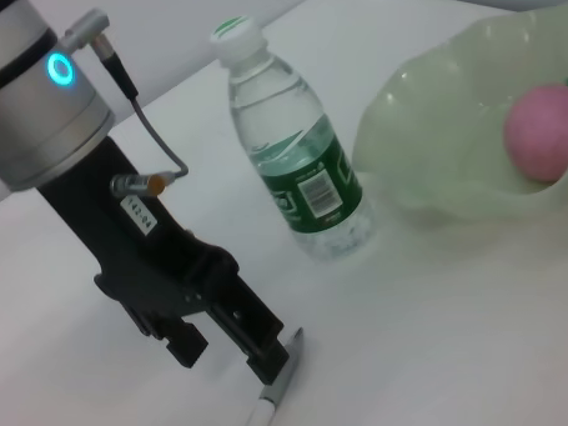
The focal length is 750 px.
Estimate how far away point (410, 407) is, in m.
0.409
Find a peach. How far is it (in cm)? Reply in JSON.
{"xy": [554, 130], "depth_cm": 46.3}
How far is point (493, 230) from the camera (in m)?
0.489
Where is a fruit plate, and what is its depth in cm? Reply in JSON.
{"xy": [435, 115], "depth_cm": 57.8}
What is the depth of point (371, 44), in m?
0.781
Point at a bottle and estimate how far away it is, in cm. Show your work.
Location: (293, 160)
Edges: (226, 20), (349, 253)
Apparent size = √((349 − 226)² + (253 − 20)²) = 263 px
True size ≈ 18.2 cm
Depth = focal length × true size ÷ apparent size = 750 × 18.2 ÷ 263 = 51.9 cm
